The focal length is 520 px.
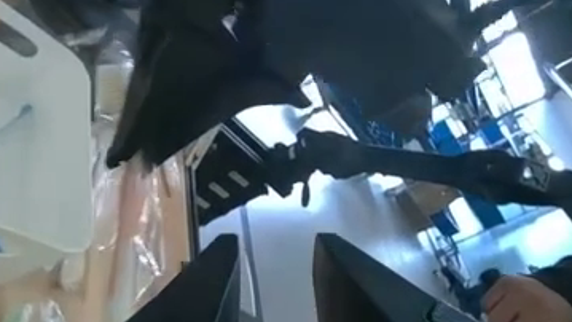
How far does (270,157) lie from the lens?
901 millimetres

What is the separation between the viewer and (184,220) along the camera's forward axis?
0.609 metres

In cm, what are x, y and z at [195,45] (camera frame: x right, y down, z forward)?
(-3.2, -4.0, 17.7)

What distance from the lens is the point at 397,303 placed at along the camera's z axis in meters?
0.075

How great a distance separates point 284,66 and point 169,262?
16.11 inches

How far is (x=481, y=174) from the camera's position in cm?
69.9

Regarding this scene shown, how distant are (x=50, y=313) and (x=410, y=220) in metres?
5.259

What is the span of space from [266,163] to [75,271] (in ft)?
1.651

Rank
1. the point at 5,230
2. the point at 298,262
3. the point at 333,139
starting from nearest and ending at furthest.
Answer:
the point at 5,230, the point at 333,139, the point at 298,262

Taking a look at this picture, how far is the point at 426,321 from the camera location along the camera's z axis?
0.229 ft

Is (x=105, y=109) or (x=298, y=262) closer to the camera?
(x=105, y=109)

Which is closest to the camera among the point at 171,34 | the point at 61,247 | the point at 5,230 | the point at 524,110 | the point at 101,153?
the point at 171,34

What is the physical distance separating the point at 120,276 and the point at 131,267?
21 millimetres

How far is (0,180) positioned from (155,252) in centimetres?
18.5

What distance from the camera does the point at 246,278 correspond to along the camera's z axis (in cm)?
253.3

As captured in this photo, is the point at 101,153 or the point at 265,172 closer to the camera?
the point at 101,153

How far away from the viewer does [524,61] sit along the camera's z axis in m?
4.705

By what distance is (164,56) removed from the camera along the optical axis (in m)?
0.177

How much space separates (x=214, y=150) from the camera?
0.815 m

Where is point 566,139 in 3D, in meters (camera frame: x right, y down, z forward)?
(2.350, -0.182, 4.569)

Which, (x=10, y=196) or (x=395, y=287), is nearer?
(x=395, y=287)

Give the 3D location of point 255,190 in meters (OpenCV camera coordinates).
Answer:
(-0.055, 0.051, 0.895)

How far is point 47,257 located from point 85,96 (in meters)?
0.158
